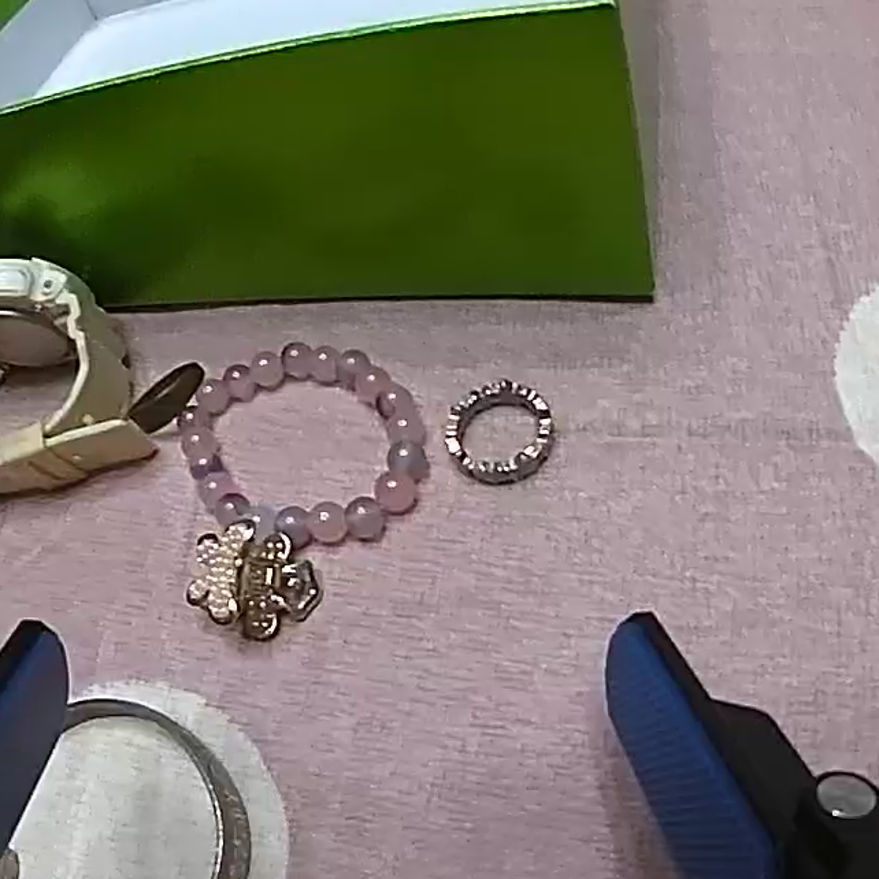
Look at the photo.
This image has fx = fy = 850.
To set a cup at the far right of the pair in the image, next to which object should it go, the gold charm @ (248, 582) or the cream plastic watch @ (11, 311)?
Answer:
The gold charm.
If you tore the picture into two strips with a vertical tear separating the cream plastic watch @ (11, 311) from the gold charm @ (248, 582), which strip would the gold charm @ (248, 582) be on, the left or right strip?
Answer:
Right.
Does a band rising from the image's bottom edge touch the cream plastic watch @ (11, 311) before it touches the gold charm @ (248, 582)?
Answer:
No.
